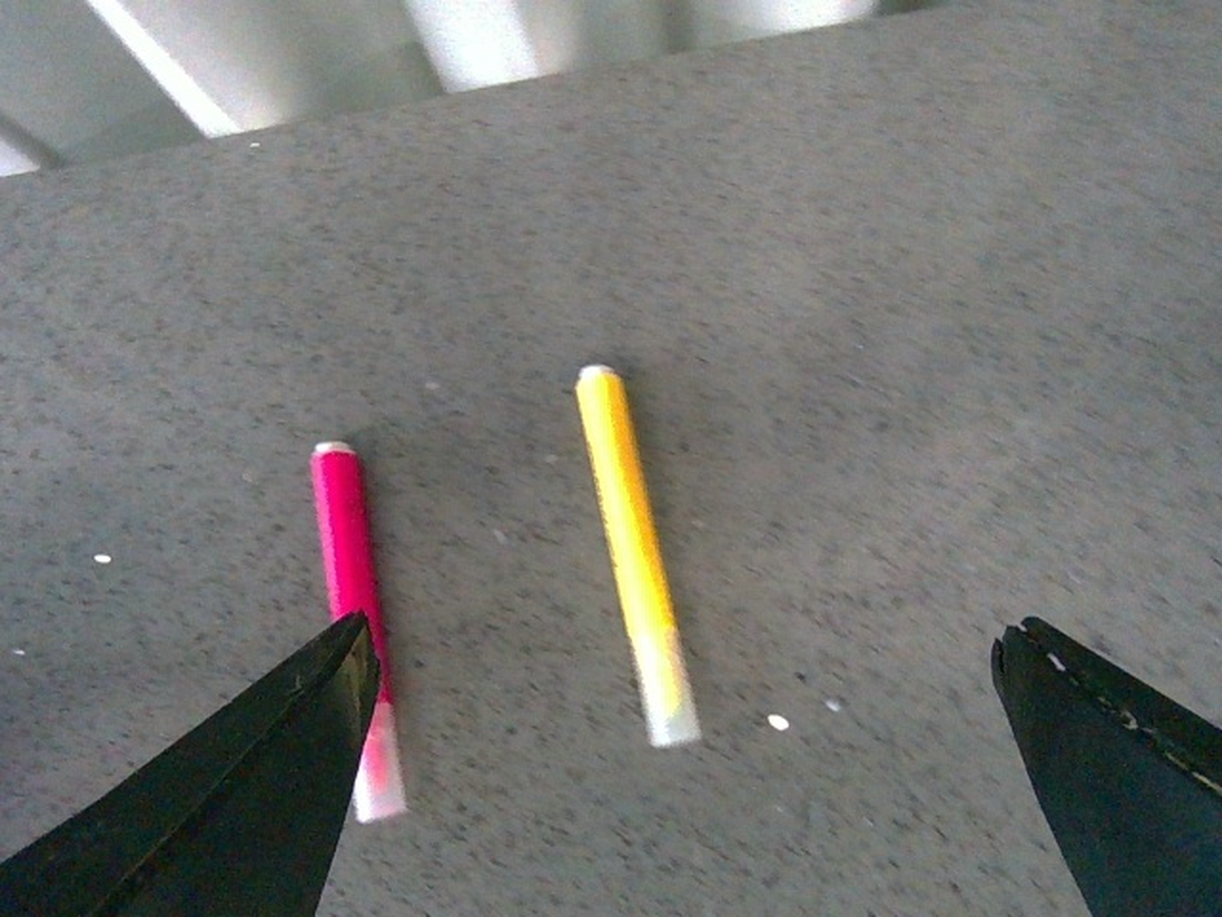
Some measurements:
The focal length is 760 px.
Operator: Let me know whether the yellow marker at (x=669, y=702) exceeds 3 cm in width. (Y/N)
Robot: N
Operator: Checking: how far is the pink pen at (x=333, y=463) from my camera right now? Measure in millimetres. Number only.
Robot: 283
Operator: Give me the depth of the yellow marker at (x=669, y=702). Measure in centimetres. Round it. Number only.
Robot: 25
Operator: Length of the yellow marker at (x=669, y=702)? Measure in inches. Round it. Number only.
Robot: 5
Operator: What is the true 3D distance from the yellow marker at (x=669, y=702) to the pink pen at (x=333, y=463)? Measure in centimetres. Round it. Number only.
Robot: 15
